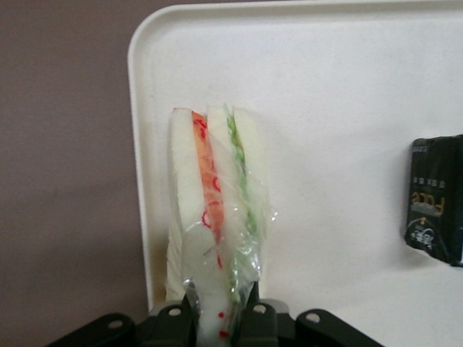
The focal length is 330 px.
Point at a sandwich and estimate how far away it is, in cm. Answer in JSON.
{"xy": [215, 189], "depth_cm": 15.6}
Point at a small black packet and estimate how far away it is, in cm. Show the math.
Position in the image: (458, 199)
Edges: (447, 263), (460, 134)
Size in the image = √((460 − 447)² + (263 − 134)²) = 130 px
True size ≈ 7.1 cm
Depth = focal length × true size ÷ size in the image = 330 × 7.1 ÷ 130 = 18.0 cm
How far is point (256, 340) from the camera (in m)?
0.09
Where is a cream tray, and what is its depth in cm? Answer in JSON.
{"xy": [353, 85], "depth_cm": 21.9}
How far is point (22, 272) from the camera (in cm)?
21.4
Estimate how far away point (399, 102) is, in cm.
22.2
